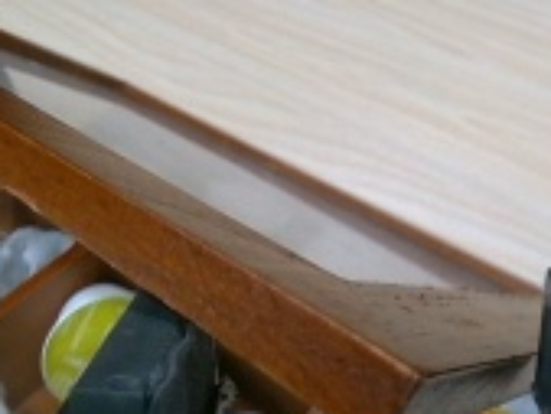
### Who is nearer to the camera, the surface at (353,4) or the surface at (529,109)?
Looking at the surface at (353,4) and the surface at (529,109), the camera sits closer to the surface at (529,109).

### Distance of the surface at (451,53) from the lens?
The range from the camera to the surface at (451,53) is 45.8 cm.

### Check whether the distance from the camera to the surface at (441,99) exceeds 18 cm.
Yes.

